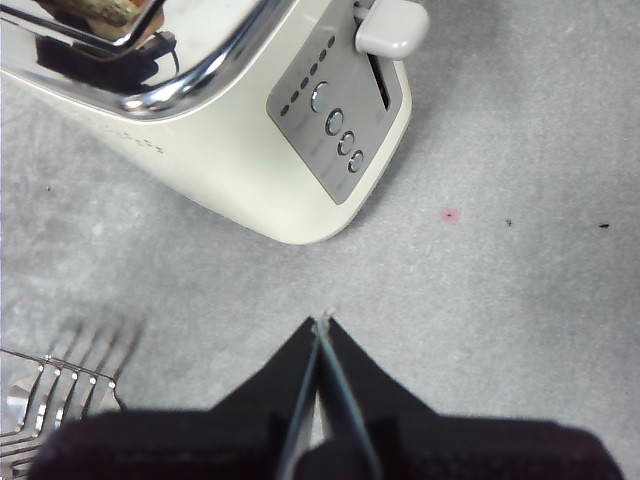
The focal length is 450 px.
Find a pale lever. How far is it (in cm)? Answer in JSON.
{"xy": [392, 25], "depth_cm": 19.7}
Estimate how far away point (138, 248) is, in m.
0.381
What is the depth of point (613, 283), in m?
0.261
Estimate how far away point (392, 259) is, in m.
0.308
